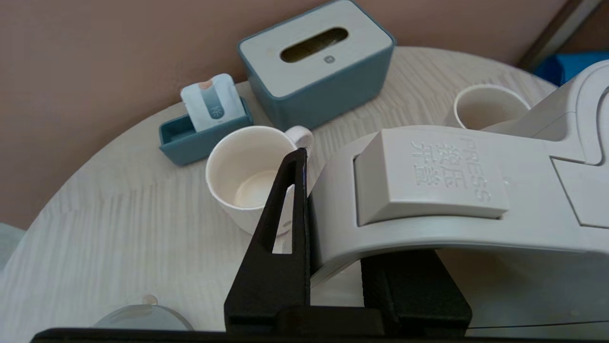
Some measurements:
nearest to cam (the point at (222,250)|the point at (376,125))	point at (222,250)
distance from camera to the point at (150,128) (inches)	18.4
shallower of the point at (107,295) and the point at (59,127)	point at (107,295)
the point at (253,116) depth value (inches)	18.7
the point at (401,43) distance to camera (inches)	22.7
